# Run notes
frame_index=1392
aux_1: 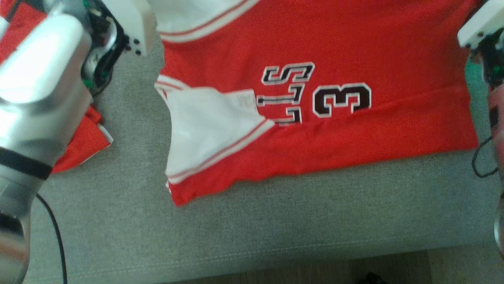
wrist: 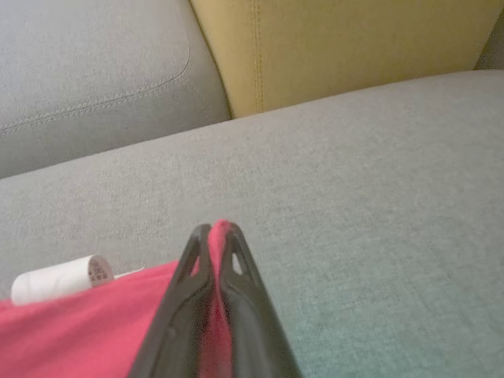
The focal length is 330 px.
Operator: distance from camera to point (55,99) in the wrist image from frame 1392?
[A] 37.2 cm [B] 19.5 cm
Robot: A
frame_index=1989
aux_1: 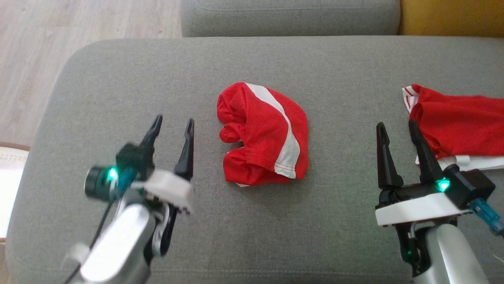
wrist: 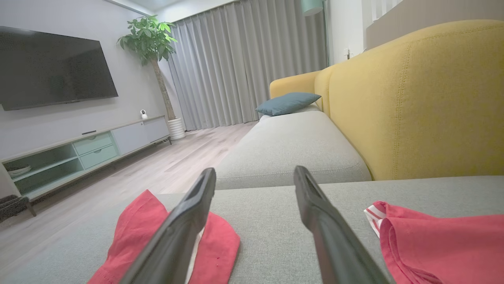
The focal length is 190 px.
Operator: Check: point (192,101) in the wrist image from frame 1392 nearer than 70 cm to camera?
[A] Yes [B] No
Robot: A
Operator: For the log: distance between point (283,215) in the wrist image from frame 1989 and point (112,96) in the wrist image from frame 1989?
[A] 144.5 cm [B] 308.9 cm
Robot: B
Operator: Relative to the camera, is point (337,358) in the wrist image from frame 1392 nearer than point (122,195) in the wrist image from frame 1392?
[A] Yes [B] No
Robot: A
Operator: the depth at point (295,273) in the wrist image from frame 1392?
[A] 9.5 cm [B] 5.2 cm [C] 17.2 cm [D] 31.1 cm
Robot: C
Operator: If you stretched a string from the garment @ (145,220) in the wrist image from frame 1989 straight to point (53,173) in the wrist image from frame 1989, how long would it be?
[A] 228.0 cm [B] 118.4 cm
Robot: A
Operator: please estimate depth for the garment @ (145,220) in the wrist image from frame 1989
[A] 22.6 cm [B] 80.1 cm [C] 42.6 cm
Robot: A
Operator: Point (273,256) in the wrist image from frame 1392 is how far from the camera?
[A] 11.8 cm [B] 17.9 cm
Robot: B
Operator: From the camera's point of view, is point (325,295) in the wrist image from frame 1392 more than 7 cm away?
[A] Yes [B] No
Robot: A
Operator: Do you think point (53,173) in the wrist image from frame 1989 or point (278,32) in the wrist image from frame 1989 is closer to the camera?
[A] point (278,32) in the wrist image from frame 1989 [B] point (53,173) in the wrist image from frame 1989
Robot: B
